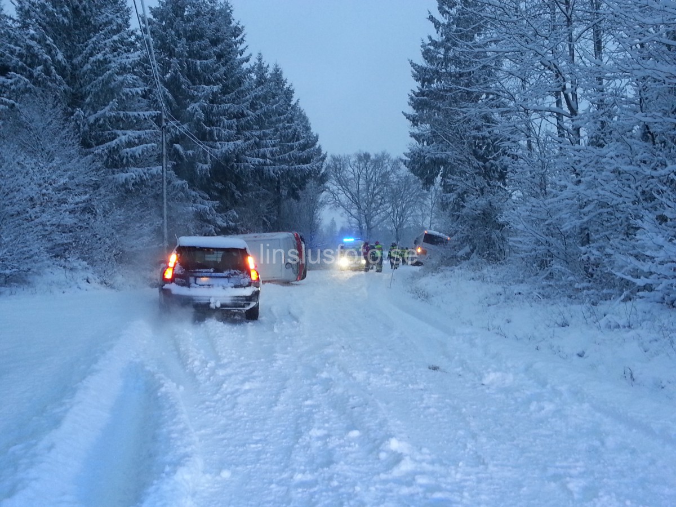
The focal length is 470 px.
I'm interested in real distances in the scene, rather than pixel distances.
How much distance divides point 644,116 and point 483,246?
13.4 m

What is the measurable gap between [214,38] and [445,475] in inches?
1243

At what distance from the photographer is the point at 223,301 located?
32.3ft

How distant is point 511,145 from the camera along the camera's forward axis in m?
12.4

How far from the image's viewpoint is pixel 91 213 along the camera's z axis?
20.0m

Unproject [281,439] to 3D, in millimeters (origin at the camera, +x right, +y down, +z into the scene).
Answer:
(-496, 1631, 4109)

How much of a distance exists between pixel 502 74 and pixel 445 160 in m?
12.0

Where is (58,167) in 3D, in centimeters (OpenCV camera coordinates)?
(-1027, -318, 1725)

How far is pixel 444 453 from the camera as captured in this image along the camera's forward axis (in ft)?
12.7

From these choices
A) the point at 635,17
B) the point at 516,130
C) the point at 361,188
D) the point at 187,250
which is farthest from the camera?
the point at 361,188

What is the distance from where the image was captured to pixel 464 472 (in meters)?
3.57

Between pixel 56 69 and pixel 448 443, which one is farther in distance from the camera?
pixel 56 69

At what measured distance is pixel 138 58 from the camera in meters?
22.7

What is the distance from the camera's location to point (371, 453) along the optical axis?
3.85 m

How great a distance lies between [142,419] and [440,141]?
66.6ft

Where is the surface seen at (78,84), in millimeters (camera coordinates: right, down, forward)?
(-12151, -7903, 21969)

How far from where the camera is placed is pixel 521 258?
43.6ft

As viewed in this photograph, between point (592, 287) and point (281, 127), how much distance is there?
31167 mm

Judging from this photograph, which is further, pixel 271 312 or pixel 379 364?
pixel 271 312

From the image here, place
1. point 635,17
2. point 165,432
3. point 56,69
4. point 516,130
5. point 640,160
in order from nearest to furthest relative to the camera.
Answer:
point 165,432 < point 635,17 < point 640,160 < point 516,130 < point 56,69

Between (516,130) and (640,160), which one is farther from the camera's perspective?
(516,130)

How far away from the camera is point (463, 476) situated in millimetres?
3518

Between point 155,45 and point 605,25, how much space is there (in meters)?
26.7
